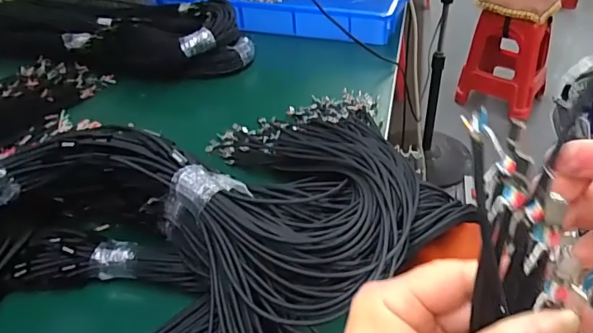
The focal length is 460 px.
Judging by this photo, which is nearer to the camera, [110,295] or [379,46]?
[110,295]

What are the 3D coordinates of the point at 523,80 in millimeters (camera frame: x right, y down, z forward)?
(1132, -428, 2159)

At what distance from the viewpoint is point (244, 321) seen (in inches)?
15.43

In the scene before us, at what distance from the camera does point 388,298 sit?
196 millimetres

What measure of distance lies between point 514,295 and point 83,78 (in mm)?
900

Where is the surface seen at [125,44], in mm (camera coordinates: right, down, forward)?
(-317, -234, 925)

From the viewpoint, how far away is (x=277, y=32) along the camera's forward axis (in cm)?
107.9

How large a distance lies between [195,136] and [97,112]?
16.2cm

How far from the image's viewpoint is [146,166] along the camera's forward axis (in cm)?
47.3

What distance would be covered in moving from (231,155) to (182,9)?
1.637 ft

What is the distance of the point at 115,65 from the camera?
3.038 ft

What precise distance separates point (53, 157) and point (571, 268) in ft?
1.614

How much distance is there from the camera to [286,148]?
604 mm

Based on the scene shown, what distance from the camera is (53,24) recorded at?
1171 millimetres

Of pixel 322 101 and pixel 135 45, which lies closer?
pixel 322 101

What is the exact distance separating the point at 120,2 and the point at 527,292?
1.187 m

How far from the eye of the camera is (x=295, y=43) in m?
1.134

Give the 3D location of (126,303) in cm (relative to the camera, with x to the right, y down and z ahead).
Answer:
(-17.8, 14.6, 54.4)

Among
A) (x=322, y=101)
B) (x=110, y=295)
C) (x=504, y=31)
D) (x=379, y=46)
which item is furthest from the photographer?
(x=504, y=31)

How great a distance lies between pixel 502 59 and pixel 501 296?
2618 millimetres

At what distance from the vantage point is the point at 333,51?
1.116 m

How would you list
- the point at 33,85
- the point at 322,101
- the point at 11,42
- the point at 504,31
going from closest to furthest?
the point at 322,101 → the point at 33,85 → the point at 11,42 → the point at 504,31

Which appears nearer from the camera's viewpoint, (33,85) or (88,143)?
(88,143)
